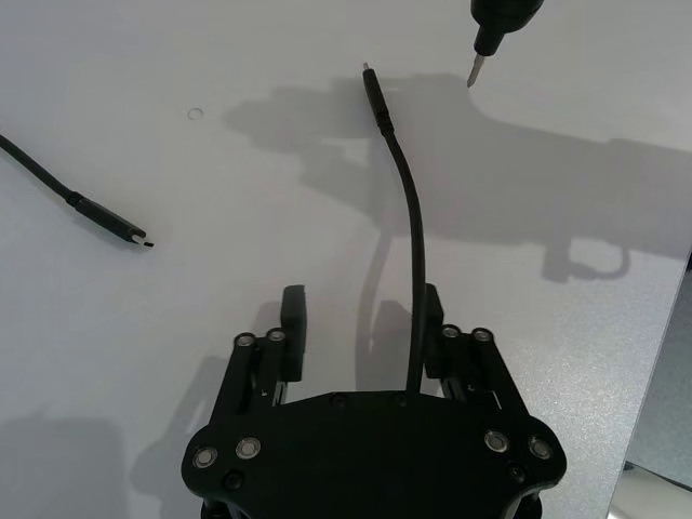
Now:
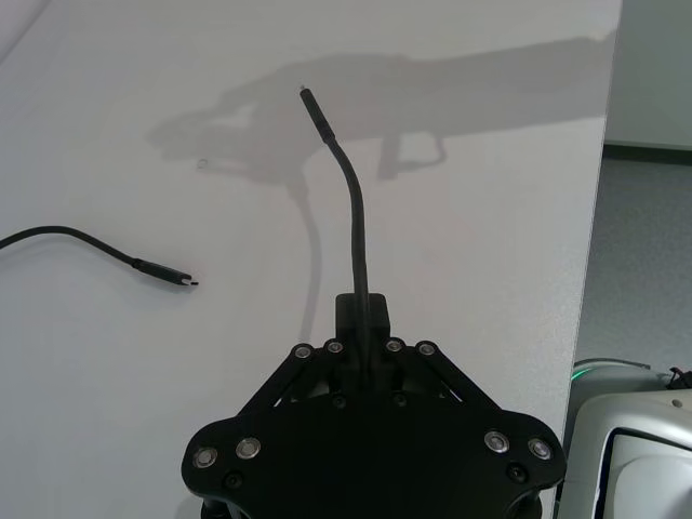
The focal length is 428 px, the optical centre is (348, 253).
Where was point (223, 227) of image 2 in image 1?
[205, 183]
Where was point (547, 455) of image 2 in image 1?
on the gripper
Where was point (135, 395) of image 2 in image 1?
[21, 380]
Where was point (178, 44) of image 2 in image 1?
out of view
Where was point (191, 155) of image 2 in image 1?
[191, 77]
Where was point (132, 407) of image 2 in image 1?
[10, 397]
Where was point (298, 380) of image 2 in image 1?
on the gripper
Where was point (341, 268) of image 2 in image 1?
[340, 284]
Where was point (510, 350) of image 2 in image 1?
hidden
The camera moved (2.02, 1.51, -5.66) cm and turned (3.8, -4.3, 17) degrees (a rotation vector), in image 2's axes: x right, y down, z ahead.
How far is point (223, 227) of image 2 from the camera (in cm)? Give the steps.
Same point in image 1: (205, 183)
Lens distortion: small
With the camera's turn undone = (205, 183) rotated by (-3.8, 4.3, -17) degrees = (231, 252)
Shift in y = 252 - 227 = 25 px
Pixels from centre = 252 - 253 = -1 px
Depth = (focal length × move down - pixels from centre × move ahead) / shift = (428 × 1.51 - (-1) × (-5.66)) / 25 = (646.28 - 5.66) / 25 = 640.62 / 25 = 25.6 cm
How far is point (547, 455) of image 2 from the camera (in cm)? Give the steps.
Same point in image 1: it moves with the camera, so can't triangulate
Depth by eye ≈ 9.9 cm
